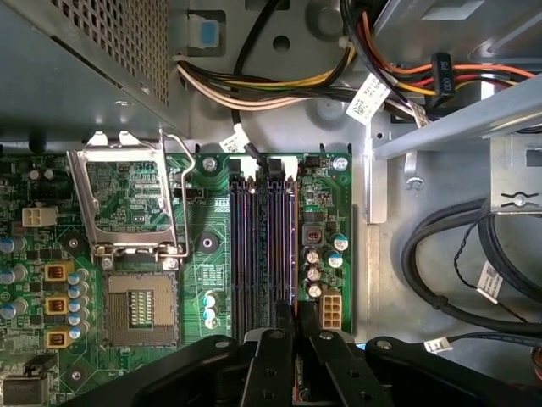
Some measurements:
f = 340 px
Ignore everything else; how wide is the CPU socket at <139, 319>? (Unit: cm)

around 4.0 cm

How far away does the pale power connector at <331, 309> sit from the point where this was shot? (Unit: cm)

around 17.7 cm

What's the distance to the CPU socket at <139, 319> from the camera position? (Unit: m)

around 0.187 m

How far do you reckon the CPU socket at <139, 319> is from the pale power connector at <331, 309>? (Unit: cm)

around 10.7 cm

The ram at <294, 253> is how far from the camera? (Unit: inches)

around 6.9 in

